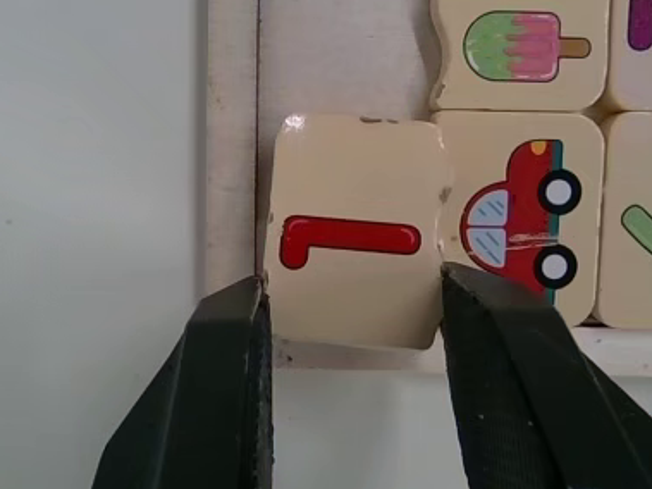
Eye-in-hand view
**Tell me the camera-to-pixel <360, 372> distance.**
120 mm

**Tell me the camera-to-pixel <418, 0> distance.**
113 mm

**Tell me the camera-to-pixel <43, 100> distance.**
114 mm

